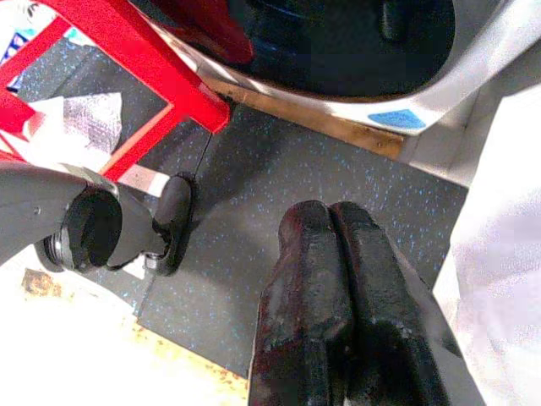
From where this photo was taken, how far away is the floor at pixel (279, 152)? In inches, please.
Close to 25.7 inches.

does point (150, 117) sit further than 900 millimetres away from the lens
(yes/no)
no

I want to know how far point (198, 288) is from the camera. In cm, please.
That's 65.5 centimetres.

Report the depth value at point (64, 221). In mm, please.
Looks like 284 millimetres.

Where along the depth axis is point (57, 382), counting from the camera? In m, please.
The camera is 0.721 metres from point (57, 382).

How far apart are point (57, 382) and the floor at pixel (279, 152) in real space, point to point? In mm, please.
Close to 677 millimetres.

